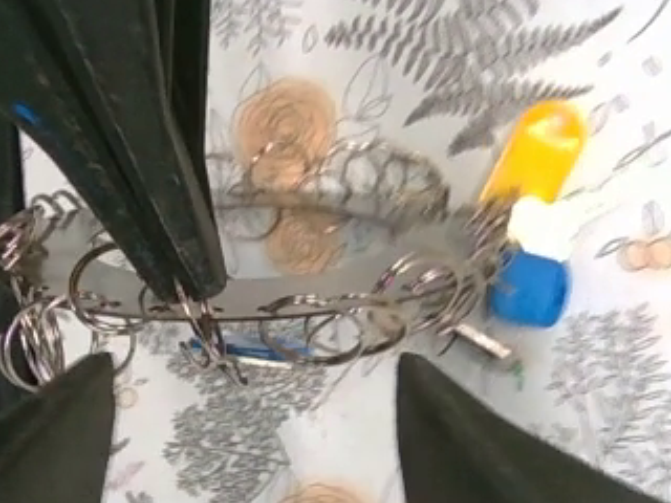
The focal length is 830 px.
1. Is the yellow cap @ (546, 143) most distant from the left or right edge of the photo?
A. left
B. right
A.
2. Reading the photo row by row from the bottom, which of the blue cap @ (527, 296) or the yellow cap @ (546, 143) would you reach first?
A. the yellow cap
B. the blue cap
B.
